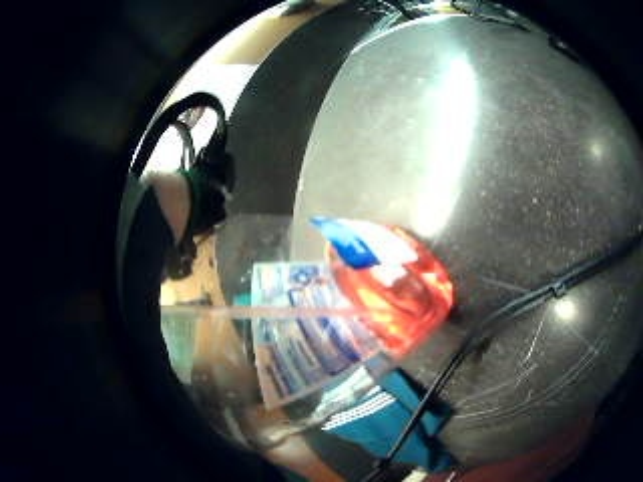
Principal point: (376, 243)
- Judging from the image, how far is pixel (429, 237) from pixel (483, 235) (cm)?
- 4.9 centimetres.
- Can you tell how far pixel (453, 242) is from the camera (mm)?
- 129 millimetres.
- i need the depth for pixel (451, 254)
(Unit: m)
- 0.130 metres.
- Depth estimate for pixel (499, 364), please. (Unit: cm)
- 9.3 centimetres.
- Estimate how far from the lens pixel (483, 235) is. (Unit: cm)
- 11.2 centimetres.
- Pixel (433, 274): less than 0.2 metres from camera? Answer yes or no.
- Yes.
